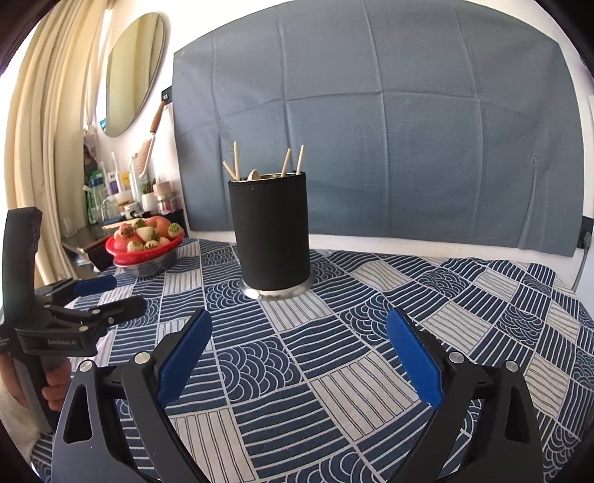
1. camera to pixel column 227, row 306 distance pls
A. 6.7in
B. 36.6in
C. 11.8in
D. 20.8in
C.
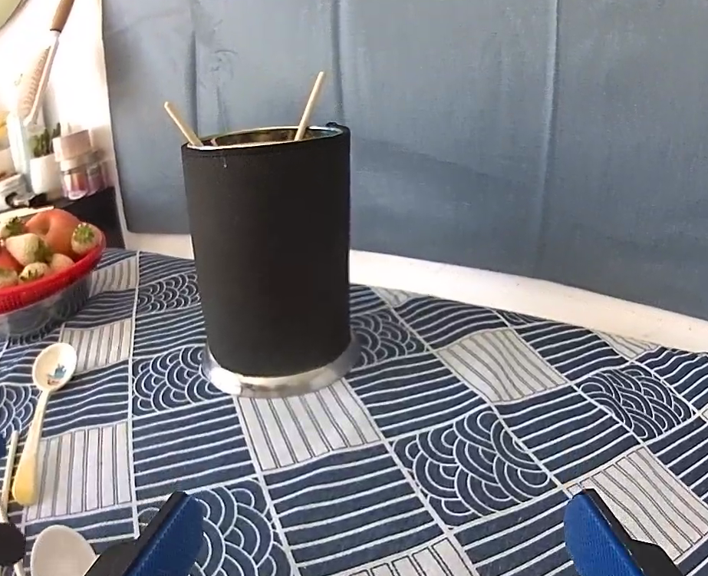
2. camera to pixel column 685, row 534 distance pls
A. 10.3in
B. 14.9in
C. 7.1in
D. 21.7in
C.
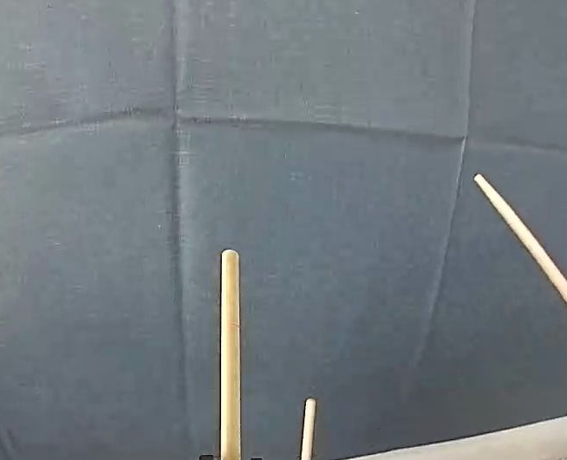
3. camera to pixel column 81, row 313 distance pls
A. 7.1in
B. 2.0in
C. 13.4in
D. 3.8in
C.
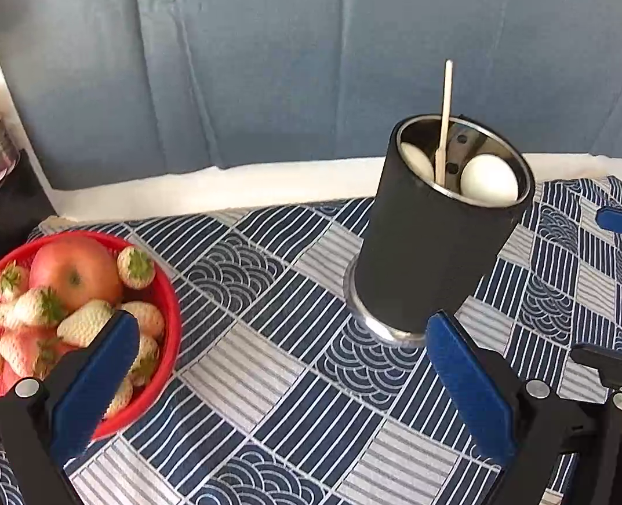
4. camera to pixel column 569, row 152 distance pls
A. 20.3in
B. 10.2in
A.
